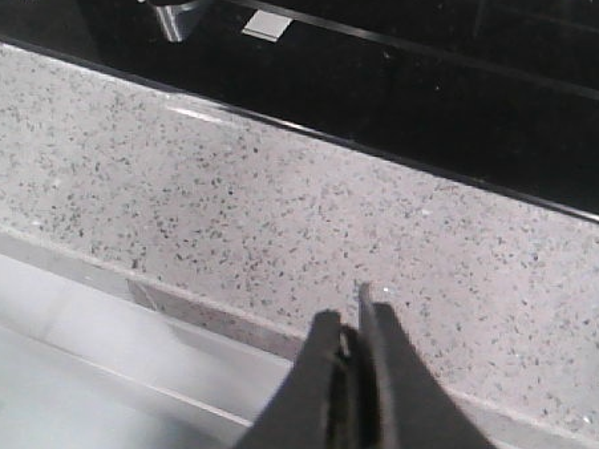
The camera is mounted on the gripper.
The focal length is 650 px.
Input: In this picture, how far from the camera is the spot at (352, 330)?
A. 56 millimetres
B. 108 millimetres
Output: B. 108 millimetres
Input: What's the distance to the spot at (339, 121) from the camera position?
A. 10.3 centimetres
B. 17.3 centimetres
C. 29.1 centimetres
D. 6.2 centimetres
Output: C. 29.1 centimetres
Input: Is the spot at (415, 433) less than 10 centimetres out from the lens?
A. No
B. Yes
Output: B. Yes
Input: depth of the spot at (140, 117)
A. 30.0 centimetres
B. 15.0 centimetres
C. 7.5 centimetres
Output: A. 30.0 centimetres
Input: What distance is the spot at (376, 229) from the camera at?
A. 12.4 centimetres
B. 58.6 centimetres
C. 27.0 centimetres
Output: C. 27.0 centimetres
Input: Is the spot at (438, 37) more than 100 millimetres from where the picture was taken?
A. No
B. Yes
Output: B. Yes
